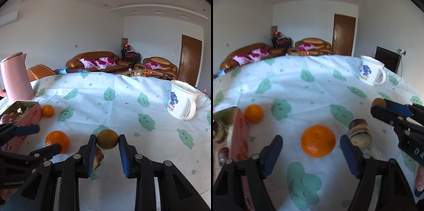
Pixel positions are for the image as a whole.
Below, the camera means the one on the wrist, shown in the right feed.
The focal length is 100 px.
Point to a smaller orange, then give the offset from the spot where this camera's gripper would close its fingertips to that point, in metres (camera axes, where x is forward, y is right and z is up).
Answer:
(254, 113), offset (0.025, -0.107, 0.029)

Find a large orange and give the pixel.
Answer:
(318, 140)

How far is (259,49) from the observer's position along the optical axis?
221.2 cm

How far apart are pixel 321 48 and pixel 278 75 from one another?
3.401 m

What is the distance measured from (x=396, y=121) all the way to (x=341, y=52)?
4.433 metres

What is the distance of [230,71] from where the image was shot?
23.8 cm

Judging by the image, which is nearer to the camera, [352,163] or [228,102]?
[352,163]

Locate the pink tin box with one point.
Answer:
(240, 123)

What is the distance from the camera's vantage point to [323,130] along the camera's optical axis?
12.8 cm

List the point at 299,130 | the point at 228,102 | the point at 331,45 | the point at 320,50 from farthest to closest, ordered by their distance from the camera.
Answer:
the point at 331,45, the point at 320,50, the point at 228,102, the point at 299,130

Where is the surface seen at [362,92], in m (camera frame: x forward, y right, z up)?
(0.283, 0.136, 0.041)

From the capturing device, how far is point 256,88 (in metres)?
0.256

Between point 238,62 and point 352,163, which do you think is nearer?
point 352,163

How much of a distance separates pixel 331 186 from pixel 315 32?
4413mm

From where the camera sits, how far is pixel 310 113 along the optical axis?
0.642ft

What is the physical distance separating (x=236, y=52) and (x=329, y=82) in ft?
9.128

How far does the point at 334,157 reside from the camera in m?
0.131

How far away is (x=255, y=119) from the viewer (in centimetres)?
15.8

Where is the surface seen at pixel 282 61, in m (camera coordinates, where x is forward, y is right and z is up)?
(0.306, -0.123, 0.154)

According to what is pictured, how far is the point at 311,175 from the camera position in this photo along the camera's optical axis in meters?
0.108
